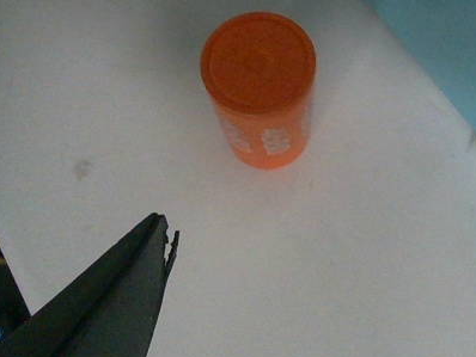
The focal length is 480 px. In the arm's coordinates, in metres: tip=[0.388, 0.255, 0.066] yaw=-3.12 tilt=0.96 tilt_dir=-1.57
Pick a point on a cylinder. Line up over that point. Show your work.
Cylinder: at (260, 91)
Spot straight below the gripper: (305, 283)
Gap right in the image ≈ -0.023 m
Gap up in the image ≈ 0.062 m
Image right, in the arm's axes = (cos(yaw), sin(yaw)) = (cos(-3.12), sin(-3.12)) = (-1.000, -0.022)
Image up, in the arm's axes = (-sin(yaw), cos(yaw)) = (0.022, -1.000)
Move = gap right · image right + gap up · image up = -0.023 · (-1.000, -0.022) + 0.062 · (0.022, -1.000) = (0.024, -0.061) m
New position = tip + move = (0.388, 0.255) + (0.024, -0.061) = (0.412, 0.194) m
Length of the move = √(0.024² + (-0.061)²) = 0.066 m
Lined up before moving (within 0.02 m)? 0.066 ≥ 0.02, so no
